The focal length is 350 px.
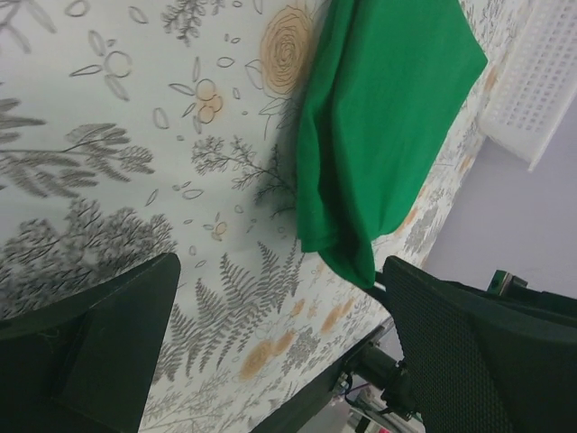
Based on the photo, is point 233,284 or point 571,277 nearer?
point 233,284

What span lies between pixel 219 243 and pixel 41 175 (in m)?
0.10

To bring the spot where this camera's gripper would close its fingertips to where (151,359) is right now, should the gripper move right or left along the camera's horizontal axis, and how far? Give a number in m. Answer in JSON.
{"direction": "left", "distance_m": 0.044}

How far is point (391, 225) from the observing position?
0.36m

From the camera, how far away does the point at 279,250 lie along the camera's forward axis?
0.25 m

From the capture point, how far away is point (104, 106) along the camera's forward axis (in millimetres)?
113

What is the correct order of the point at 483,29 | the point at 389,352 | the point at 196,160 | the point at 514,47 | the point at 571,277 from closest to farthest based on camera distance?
the point at 196,160, the point at 483,29, the point at 514,47, the point at 571,277, the point at 389,352

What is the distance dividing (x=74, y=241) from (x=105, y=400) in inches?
2.34

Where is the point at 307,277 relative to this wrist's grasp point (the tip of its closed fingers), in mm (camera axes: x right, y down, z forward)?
(24, 32, 157)

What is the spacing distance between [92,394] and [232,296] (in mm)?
140

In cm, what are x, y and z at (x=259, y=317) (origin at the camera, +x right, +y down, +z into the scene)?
(-1.7, 7.3, 26.7)

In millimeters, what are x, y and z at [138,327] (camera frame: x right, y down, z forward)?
(-45, 34, 111)

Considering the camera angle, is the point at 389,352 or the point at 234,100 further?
the point at 389,352

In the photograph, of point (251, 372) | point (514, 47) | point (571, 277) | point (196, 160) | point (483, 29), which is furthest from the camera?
point (571, 277)

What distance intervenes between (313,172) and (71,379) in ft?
0.47

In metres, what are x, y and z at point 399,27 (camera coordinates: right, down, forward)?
(0.067, -0.108, 0.197)

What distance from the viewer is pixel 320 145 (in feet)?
0.62

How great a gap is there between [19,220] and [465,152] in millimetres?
686

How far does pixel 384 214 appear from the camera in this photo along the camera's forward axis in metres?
0.32

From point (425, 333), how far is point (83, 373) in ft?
0.30

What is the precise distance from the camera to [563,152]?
70.3 cm

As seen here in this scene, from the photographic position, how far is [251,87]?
0.16 m

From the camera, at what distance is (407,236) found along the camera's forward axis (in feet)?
1.80

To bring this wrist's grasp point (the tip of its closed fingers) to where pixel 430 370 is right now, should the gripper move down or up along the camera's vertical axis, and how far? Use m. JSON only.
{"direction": "down", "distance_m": 0.026}

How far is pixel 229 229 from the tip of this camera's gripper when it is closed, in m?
0.05

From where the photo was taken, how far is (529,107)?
0.54 meters

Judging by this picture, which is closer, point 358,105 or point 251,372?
point 358,105
